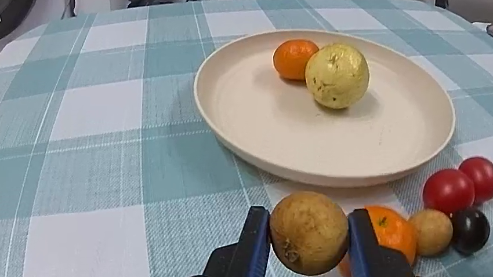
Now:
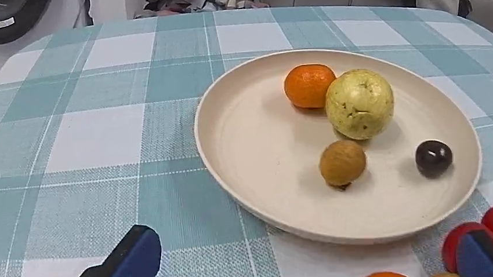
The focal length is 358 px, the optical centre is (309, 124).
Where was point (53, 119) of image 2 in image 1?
[54, 94]
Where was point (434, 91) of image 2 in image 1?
[410, 64]
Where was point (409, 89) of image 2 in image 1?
[388, 63]
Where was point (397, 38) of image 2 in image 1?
[376, 24]
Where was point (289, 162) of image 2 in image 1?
[280, 124]
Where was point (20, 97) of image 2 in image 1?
[20, 78]
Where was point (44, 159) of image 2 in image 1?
[48, 129]
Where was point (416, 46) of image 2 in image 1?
[393, 30]
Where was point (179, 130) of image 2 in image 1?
[177, 100]
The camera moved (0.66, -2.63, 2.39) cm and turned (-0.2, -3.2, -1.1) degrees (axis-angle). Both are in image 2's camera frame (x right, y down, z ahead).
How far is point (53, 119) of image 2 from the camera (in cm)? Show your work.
Same point in image 1: (54, 94)
Lens distortion: too large to triangulate
Estimated depth ≈ 24.6 cm
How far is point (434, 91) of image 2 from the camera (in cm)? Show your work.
Same point in image 1: (410, 64)
Lens distortion: too large to triangulate
Estimated depth ≈ 28.3 cm
